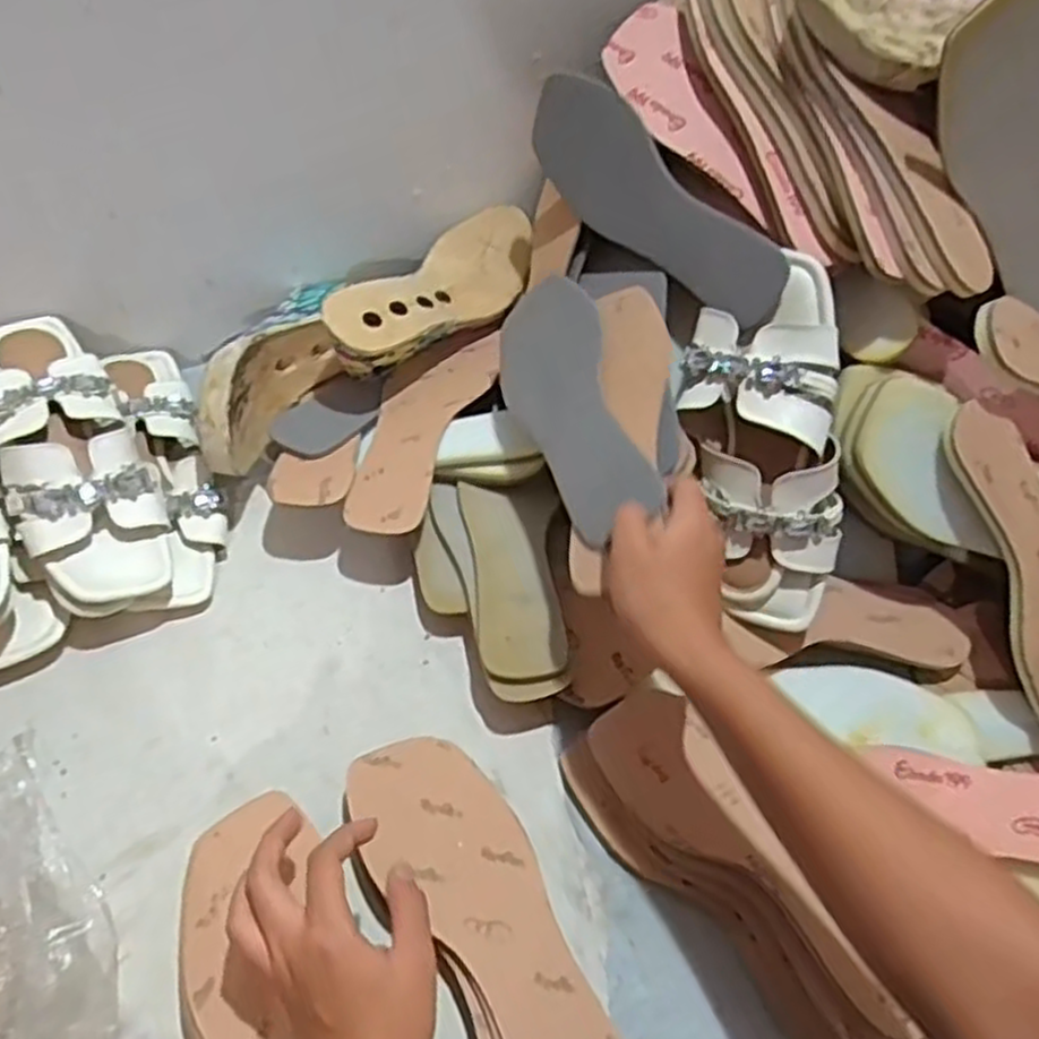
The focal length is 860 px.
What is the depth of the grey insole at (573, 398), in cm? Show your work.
Opposite edges: (516, 304), (608, 543)
True size ≈ 17.0 cm
Size in the image = √((608 - 516)² + (543 - 304)²) = 256 px
Distance from the camera = focal length · true size / size in the image = 860 · 17.0 / 256 = 57.1 cm
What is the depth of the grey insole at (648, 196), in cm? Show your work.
Opposite edges: (539, 97), (771, 318)
True size ≈ 22.5 cm
Size in the image = √((771 - 539)² + (318 - 97)²) = 320 px
Distance from the camera = focal length · true size / size in the image = 860 · 22.5 / 320 = 60.5 cm
